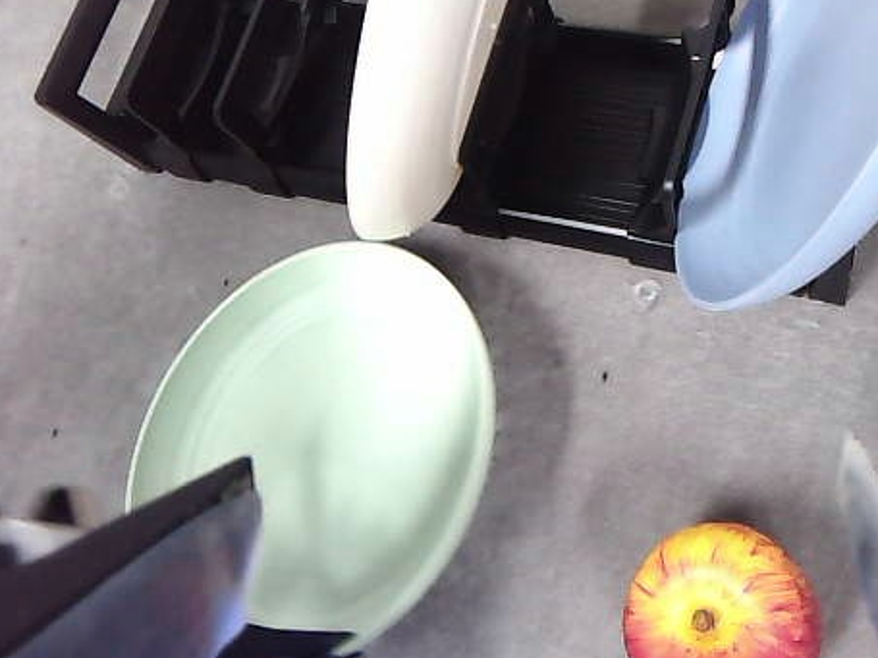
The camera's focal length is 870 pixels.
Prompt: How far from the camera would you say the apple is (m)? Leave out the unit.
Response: 0.302

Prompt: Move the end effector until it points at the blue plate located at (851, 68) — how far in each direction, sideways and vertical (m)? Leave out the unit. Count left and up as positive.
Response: -0.106, +0.041

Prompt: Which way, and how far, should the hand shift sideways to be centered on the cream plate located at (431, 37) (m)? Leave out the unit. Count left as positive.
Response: +0.040

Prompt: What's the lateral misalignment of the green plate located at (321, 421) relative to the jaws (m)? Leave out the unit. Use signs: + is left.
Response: +0.116

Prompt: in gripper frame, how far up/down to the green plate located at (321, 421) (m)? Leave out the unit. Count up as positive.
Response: -0.132

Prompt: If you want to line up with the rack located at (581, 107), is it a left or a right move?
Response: right

